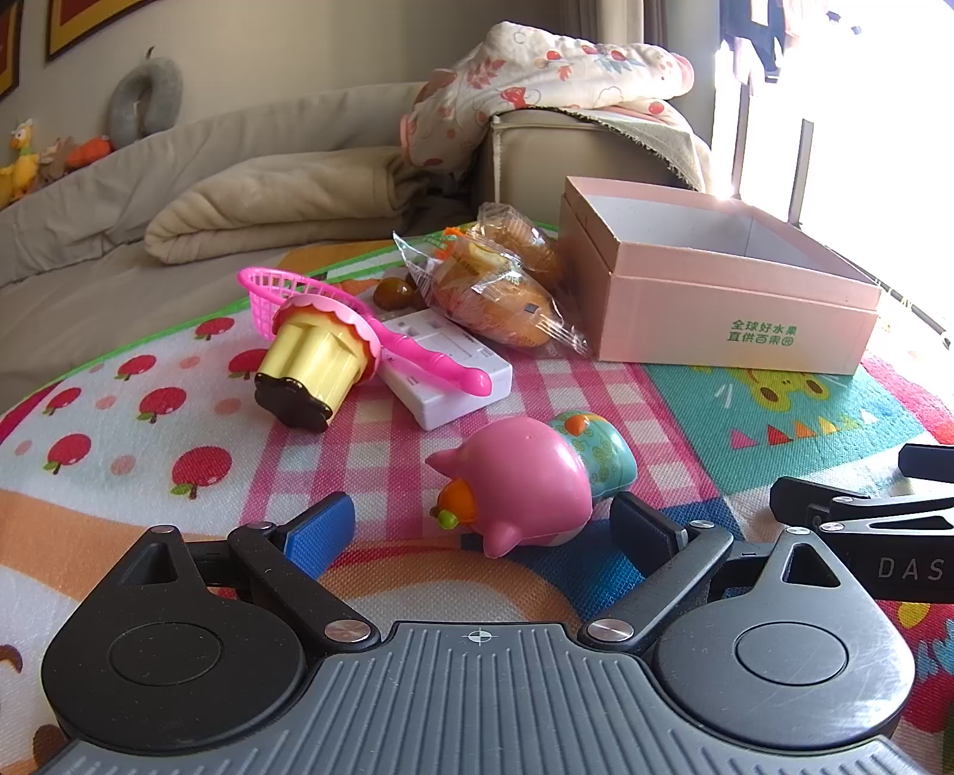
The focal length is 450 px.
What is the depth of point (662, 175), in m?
0.398
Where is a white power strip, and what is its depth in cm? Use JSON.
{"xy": [435, 402], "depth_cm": 18.6}
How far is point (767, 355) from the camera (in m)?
0.224
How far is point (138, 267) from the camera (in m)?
0.596
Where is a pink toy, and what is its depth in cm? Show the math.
Location: (518, 485)
Opposite edges: (438, 502), (587, 469)
Apparent span = √((587 − 438)² + (502 − 469)²) = 153 px
Physical span ≈ 4.6 cm
Distance = focal length × physical span ÷ apparent span = 450 × 4.6 ÷ 153 = 13.5 cm
